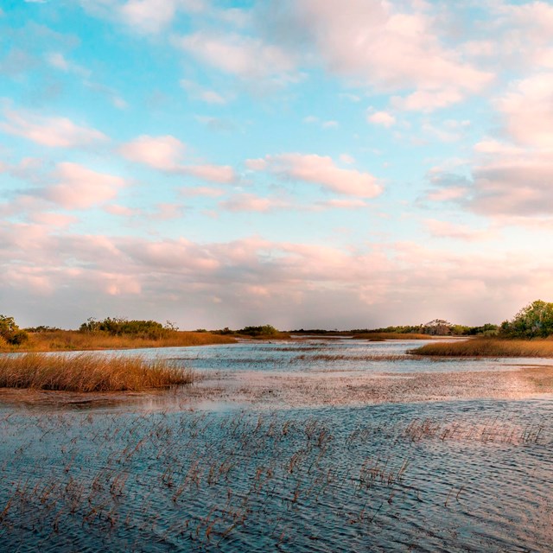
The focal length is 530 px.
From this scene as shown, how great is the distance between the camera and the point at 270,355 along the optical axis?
5534cm

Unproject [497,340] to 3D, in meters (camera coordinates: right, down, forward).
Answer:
(24.62, 7.18, 59.03)

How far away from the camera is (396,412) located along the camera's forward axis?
1917 centimetres

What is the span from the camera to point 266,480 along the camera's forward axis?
10.9 metres

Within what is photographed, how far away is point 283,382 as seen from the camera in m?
29.7

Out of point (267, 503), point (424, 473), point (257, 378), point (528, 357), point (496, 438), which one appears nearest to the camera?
point (267, 503)

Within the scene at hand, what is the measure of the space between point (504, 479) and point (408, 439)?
12.9ft

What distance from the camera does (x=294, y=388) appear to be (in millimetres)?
26766

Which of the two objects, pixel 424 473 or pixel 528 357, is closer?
pixel 424 473

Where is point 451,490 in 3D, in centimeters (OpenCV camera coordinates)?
(341, 417, 1031)

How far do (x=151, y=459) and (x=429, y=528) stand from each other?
22.0ft

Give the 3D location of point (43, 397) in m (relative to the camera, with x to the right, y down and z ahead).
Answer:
(-9.92, 5.17, 22.55)

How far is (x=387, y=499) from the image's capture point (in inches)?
385

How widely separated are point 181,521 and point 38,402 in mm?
15022

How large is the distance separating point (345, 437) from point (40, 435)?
8.66m

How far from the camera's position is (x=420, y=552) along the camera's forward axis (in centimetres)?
753

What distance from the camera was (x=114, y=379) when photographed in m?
25.6

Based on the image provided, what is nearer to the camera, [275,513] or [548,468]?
[275,513]

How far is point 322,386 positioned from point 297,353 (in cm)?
3023

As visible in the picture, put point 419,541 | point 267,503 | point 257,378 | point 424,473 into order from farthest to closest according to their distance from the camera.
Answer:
point 257,378
point 424,473
point 267,503
point 419,541

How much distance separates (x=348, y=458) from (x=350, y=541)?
4.88 metres

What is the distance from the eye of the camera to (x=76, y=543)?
7.80 meters
